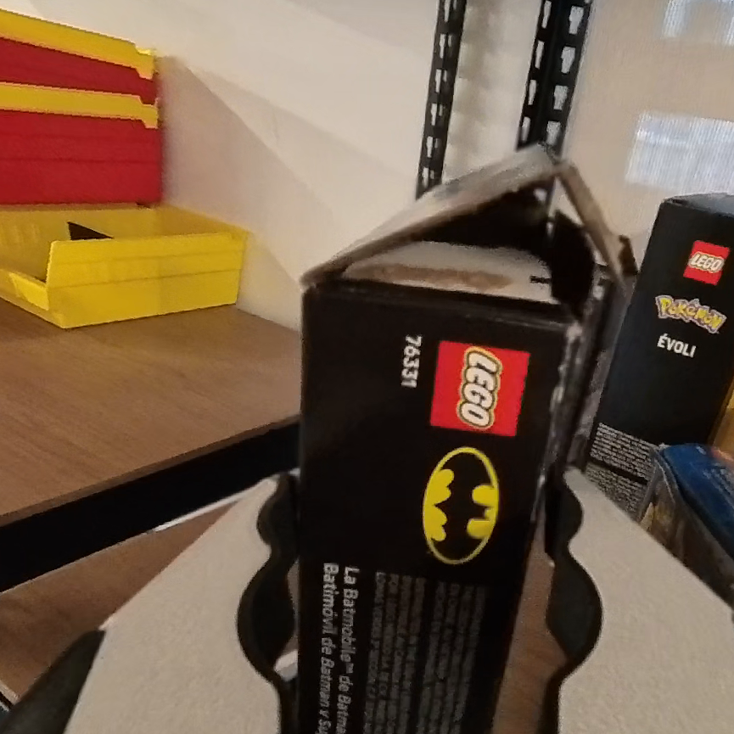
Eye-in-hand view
1. For the log: distance between the point at column 702, row 359 and the point at column 148, row 417? [inches] Roughly is fine. Spell it out.
Nineteen inches
2. Which one is deeper in the image, the point at column 148, row 417 or the point at column 184, row 65?
The point at column 184, row 65
3. how far the point at column 515, row 64 from the point at column 91, row 71
[inches] Roughly is fine. Spell it out.
Twenty-two inches
4. Give the depth of the point at column 91, row 71 relative to the camera. [inches] Roughly is fine. Spell it out.
Forty inches
